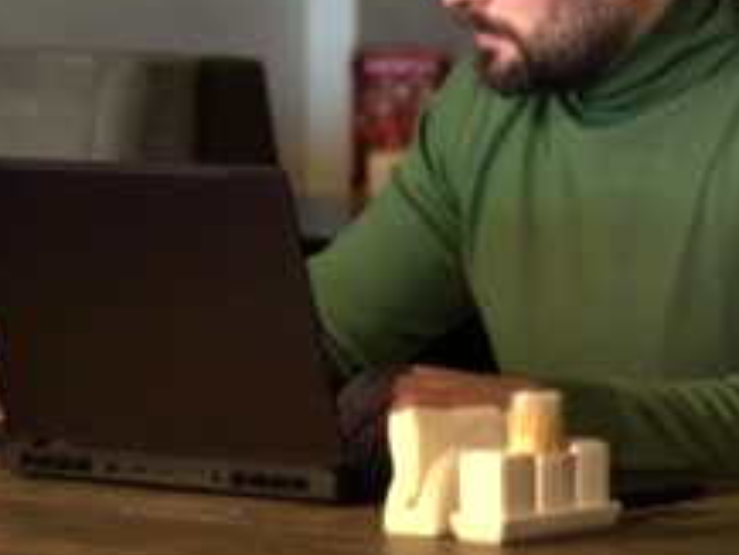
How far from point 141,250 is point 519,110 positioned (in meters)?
0.78

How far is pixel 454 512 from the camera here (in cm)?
231

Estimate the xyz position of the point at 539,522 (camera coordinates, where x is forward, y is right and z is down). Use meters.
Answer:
(2.28, 0.11, 0.15)

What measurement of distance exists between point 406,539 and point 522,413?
0.35 feet

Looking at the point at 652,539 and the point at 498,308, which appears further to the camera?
the point at 498,308

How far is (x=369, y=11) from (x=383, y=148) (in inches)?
10.2

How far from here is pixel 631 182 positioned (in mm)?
3107

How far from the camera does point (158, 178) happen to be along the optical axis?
248 centimetres

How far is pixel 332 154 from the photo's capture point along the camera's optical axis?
20.4ft

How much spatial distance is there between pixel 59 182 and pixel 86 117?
6.49 feet

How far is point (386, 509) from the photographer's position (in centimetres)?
234

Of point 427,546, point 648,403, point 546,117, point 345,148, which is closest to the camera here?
point 427,546

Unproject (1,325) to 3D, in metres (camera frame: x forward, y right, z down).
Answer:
(2.65, -0.26, 0.03)

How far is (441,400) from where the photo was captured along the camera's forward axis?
2.60 meters

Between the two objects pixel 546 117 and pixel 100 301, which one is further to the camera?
pixel 546 117

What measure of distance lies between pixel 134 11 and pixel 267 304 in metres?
3.55

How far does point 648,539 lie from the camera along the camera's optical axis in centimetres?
230

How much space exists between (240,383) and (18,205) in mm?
221

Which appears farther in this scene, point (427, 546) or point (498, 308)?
point (498, 308)

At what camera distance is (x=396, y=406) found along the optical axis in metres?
2.61

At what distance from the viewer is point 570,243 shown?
3.15 meters

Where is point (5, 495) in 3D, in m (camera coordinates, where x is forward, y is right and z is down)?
(2.57, -0.25, 0.15)

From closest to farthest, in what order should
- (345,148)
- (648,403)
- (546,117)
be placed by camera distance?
(648,403) → (546,117) → (345,148)
